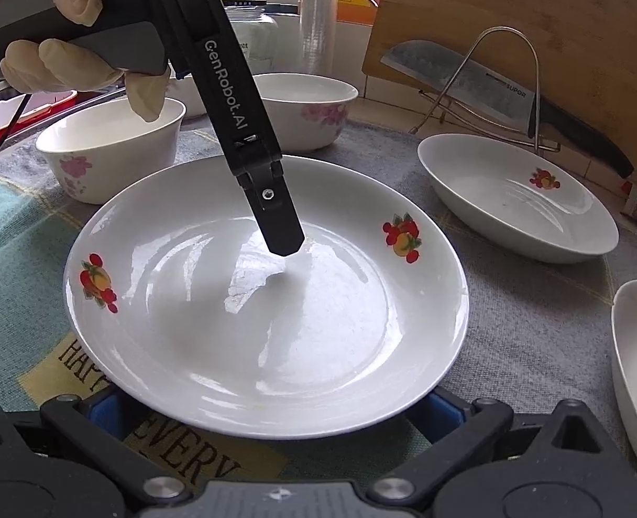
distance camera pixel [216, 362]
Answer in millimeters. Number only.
142
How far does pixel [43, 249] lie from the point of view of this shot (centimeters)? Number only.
20.4
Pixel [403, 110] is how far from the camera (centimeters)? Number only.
50.1
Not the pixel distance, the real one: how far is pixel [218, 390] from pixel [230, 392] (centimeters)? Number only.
0.5
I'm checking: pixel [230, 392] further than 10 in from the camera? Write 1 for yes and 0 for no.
0
